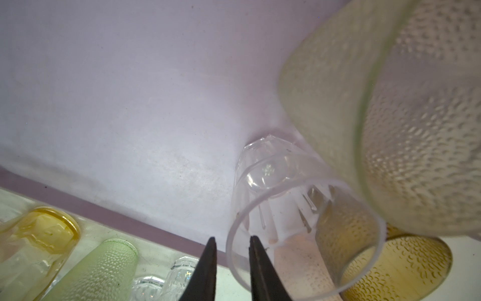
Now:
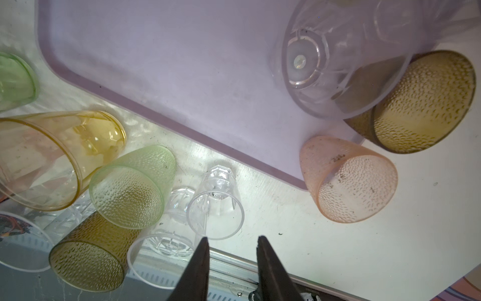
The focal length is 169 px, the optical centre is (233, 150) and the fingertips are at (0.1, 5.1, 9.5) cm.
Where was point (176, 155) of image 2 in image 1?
[138, 247]
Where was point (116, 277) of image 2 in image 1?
out of view
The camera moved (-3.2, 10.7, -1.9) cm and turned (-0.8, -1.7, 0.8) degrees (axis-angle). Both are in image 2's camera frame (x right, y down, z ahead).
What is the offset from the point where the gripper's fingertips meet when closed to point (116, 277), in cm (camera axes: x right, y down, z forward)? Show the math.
Same point in image 1: out of view, so can't triangulate
Depth by eye ≈ 18.6 cm
Right of the camera ≈ -12.8 cm
Down from the camera ≈ 13.1 cm
Offset = (right, down, depth) − fingertips = (-12.8, 13.1, 18.6) − (0.1, 5.1, 9.5) = (-12.9, 8.0, 9.1) cm
If I closed now, would that point be between the fingertips? no
